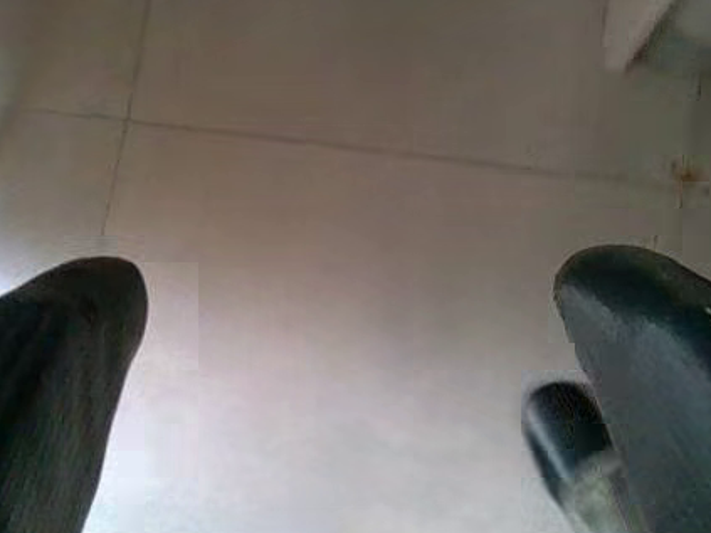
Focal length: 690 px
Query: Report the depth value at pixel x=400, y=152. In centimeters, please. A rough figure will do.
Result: Approximately 63 cm.
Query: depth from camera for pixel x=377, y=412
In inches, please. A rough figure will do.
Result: 24 in.
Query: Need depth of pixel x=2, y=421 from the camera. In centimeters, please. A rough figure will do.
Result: Estimated at 6 cm.
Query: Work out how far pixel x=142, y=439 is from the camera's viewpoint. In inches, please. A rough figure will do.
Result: It's 25 in away.
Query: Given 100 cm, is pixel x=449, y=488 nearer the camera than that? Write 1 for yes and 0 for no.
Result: 1
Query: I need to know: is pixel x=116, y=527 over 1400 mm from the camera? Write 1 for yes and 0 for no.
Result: 0
